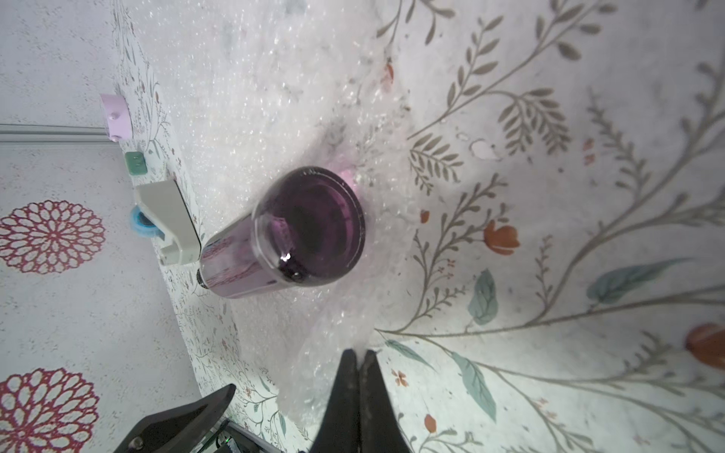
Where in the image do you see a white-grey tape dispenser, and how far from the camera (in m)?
[168,220], 0.353 m

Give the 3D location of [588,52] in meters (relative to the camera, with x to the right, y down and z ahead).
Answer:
(0.065, -0.045, 0.071)

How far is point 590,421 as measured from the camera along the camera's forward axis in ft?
0.295

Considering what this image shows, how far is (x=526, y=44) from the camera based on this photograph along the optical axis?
80 millimetres

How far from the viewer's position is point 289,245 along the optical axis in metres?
0.111

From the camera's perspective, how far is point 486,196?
97 mm

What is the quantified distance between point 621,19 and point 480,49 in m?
0.035

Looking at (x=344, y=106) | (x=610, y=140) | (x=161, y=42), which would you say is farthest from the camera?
(x=161, y=42)

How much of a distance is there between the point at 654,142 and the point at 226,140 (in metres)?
0.269

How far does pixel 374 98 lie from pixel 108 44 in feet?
2.291

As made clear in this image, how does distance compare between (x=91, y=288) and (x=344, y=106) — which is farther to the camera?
(x=91, y=288)

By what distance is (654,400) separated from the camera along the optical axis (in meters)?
0.078

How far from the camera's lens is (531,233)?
0.295ft

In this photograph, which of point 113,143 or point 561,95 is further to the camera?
point 113,143

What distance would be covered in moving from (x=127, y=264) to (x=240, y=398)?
0.512m

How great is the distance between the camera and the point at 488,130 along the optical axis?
0.092m

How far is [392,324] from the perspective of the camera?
14.5 centimetres

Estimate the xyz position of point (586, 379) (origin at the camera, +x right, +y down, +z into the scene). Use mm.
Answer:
(79, 52, 88)
